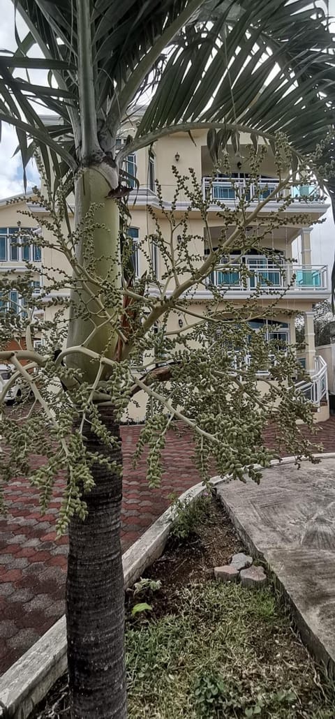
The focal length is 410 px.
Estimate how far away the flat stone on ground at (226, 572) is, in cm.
264.1
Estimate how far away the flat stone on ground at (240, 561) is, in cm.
282.0
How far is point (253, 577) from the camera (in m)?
2.56
